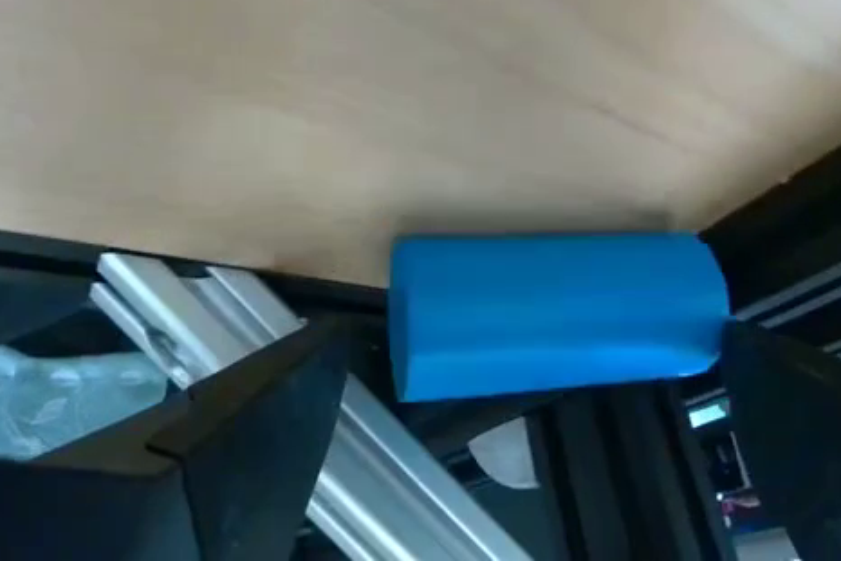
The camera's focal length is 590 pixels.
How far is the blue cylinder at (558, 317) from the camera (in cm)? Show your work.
True size: about 2.9 cm
Opposite edges: (557, 234), (559, 386)
Apparent size = sqrt((559 - 557)^2 + (386 - 234)^2) = 152 px
Distance from the camera = focal length * true size / apparent size = 590 * 2.9 / 152 = 11.3 cm
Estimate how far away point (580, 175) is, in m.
0.116
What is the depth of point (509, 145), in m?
0.104
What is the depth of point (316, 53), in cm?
8.1
